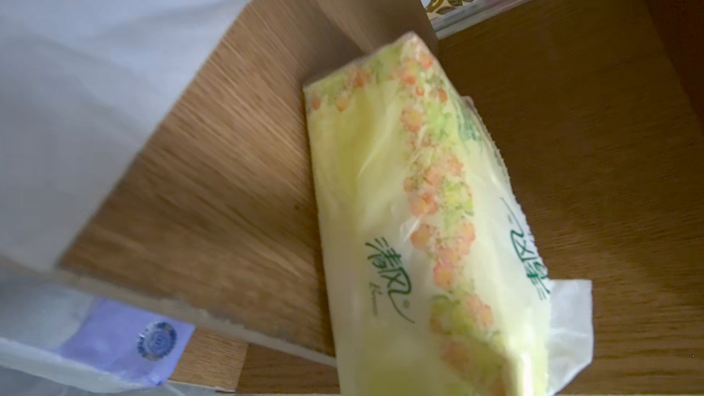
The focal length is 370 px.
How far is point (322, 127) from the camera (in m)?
0.117
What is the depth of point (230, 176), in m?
0.094
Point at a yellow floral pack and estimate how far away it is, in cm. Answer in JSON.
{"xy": [436, 274], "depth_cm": 9.6}
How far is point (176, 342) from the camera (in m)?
0.167
